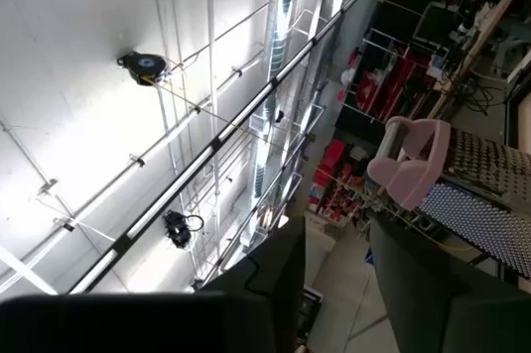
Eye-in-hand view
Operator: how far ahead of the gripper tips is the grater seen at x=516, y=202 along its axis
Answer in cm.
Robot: about 20 centimetres
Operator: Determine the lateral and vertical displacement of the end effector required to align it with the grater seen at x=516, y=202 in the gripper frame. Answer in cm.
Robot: right 20 centimetres, down 8 centimetres
